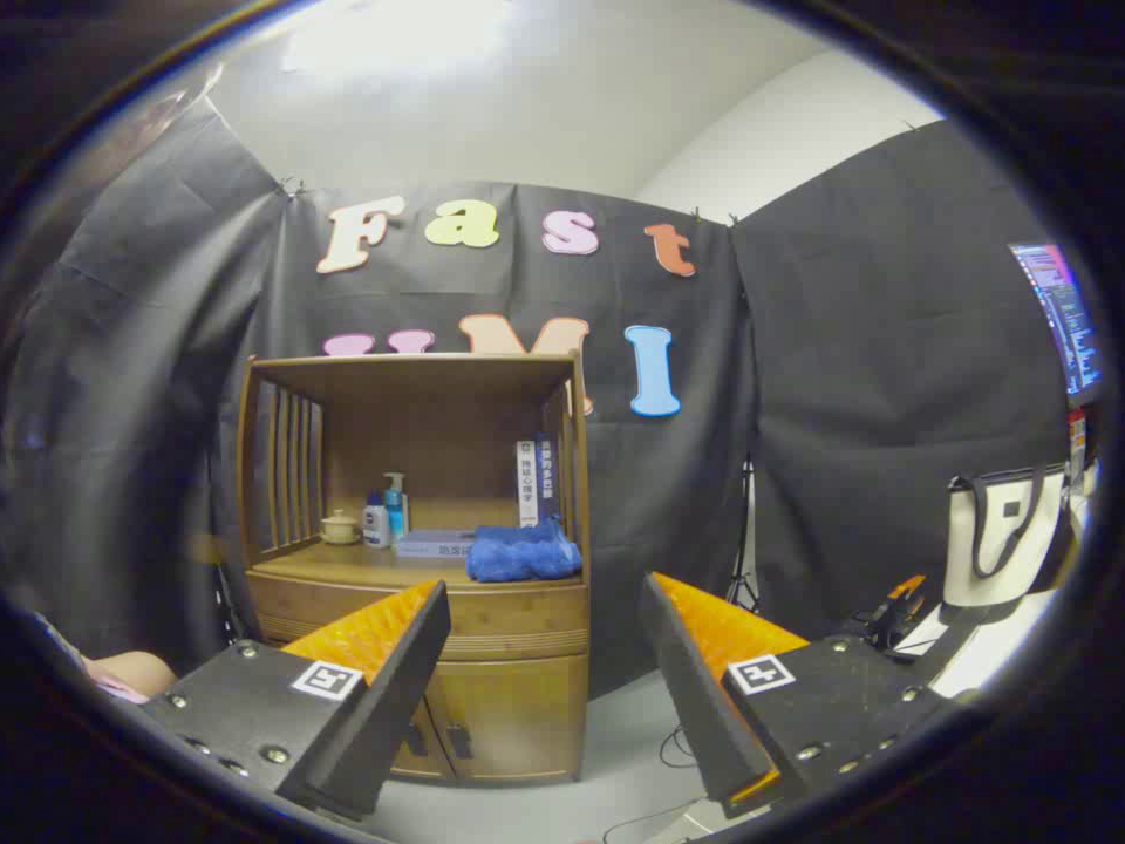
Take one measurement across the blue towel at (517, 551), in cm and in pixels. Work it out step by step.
Physical size ≈ 16.4 cm
Edge pixels: (468, 554), (578, 549)
Size in pixels = √((578 - 468)² + (554 - 549)²) = 110 px
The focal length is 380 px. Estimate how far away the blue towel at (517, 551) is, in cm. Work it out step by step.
Distance from the camera = focal length × physical size / size in pixels = 380 × 16.4 / 110 = 56.7 cm
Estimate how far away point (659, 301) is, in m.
1.143
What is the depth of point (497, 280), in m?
1.054
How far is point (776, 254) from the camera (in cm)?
103.8
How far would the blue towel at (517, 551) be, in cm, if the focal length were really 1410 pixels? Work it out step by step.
Distance from the camera = focal length × physical size / size in pixels = 1410 × 16.4 / 110 = 210.2 cm
